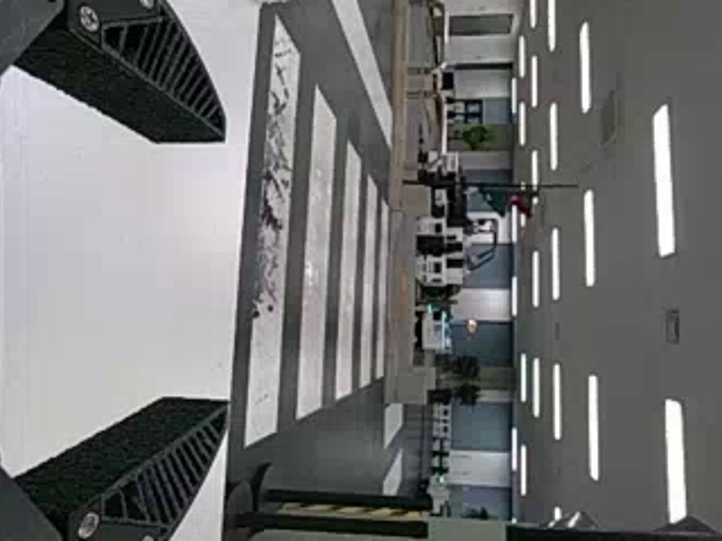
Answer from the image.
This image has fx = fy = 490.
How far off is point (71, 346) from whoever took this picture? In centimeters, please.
37.5
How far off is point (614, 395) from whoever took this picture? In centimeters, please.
509.6
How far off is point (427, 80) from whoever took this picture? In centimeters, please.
746.4
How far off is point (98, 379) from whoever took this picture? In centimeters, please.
40.0
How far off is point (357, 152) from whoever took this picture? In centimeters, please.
467.5
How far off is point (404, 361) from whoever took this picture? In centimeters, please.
745.5
